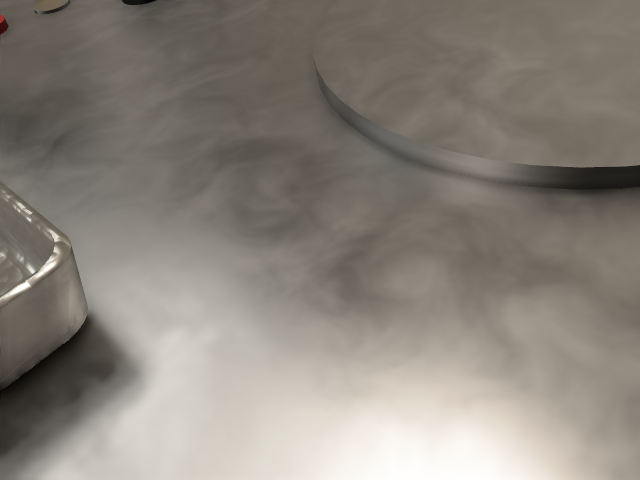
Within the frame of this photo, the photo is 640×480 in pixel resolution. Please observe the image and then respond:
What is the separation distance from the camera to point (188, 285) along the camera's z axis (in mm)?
350

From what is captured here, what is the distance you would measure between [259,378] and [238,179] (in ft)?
0.567

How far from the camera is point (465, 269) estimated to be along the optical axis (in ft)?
1.084

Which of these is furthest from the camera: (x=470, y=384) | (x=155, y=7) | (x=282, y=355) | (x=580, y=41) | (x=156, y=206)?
(x=155, y=7)

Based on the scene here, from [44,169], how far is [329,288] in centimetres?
27.8

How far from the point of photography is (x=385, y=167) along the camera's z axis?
0.407 metres

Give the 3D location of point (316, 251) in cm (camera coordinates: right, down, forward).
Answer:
(-0.2, 0.7, 35.6)

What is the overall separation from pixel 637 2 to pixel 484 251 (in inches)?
11.45

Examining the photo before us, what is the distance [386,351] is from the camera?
0.298 meters

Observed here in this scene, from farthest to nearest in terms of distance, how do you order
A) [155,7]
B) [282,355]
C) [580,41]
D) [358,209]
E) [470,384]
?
1. [155,7]
2. [580,41]
3. [358,209]
4. [282,355]
5. [470,384]

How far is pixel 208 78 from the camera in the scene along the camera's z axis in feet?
1.761

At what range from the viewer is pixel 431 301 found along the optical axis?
0.317 metres

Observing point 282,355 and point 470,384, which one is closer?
point 470,384

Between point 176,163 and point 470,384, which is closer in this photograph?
point 470,384

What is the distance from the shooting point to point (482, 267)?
0.330 m

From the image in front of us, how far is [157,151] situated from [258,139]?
84 mm

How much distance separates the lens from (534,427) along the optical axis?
10.20 inches

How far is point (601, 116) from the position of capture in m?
0.381

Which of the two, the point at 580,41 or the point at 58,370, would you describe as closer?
the point at 58,370

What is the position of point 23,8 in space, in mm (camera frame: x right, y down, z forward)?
(-388, -303, 737)

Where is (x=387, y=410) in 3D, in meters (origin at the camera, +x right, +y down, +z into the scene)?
(0.033, 0.083, 0.274)

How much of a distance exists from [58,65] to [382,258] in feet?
1.482

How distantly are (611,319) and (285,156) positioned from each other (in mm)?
249
